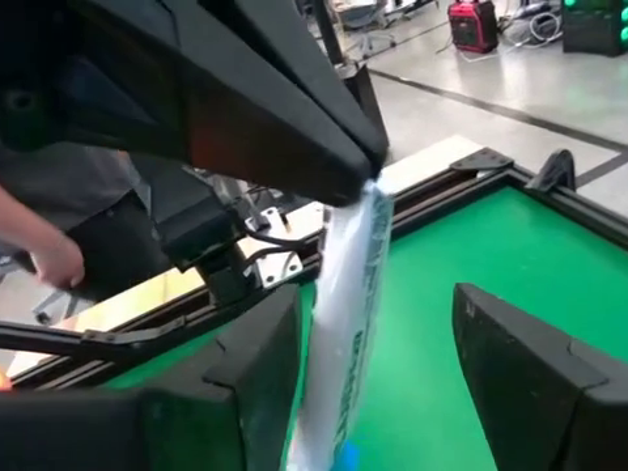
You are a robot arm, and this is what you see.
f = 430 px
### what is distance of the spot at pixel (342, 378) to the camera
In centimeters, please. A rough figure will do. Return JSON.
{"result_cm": 9}

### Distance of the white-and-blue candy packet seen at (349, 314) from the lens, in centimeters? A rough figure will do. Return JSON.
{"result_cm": 9}

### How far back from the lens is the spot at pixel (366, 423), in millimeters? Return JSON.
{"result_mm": 333}

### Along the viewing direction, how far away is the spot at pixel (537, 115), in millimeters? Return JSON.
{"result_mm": 2370}

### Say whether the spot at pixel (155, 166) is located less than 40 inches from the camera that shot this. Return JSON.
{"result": true}

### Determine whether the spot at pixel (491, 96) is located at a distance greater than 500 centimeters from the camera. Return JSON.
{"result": false}

